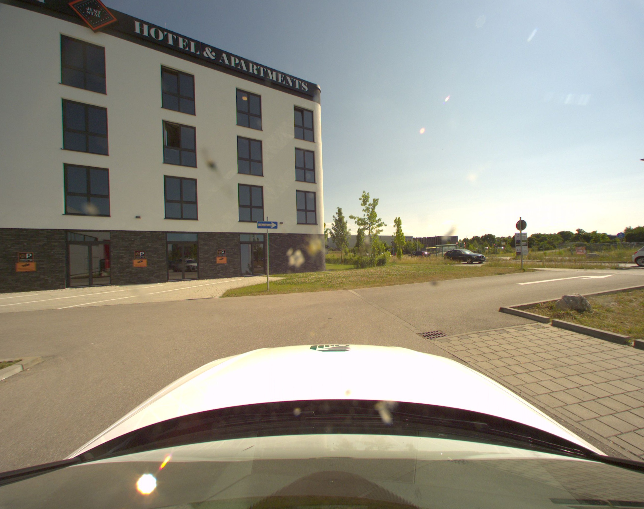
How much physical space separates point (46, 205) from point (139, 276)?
499cm

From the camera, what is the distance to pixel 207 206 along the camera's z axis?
49.0 feet

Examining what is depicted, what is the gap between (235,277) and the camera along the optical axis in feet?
51.3

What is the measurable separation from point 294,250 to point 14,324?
13.2 metres

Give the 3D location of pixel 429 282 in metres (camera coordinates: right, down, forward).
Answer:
(4.44, 1.26, 10.41)

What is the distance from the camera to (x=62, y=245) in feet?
38.5

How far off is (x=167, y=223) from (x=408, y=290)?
13522mm

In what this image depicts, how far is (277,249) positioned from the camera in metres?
17.1

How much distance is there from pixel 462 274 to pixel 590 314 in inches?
294

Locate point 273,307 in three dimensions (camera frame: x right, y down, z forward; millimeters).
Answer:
(-1502, 1503, 6781)

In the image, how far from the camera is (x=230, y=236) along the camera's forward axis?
51.1ft

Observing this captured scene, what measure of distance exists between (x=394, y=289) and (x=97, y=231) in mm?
14999

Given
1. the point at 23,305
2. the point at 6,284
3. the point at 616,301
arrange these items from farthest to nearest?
the point at 6,284, the point at 23,305, the point at 616,301

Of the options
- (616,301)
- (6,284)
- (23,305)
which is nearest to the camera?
(616,301)

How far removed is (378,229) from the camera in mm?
22620

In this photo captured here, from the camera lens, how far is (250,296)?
848 centimetres

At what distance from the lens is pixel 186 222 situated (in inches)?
566

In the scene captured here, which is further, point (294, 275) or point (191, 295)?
point (294, 275)

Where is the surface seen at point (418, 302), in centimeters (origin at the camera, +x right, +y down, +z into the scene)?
(262, 140, 688)

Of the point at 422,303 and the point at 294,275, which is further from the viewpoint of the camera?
the point at 294,275

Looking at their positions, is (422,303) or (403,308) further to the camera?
(422,303)

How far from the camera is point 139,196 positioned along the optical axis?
13278mm

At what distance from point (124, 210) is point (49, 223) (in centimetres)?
291
